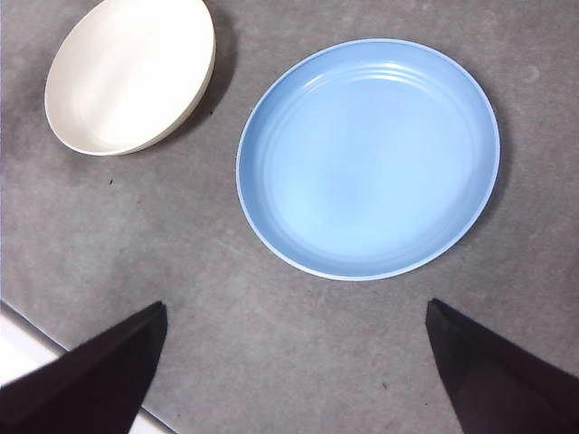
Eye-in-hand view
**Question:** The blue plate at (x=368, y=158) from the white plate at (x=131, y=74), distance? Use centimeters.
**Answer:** 27.5cm.

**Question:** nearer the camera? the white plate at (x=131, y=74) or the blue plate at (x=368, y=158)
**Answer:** The blue plate.

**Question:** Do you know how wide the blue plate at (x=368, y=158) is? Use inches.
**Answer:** 7.8in.

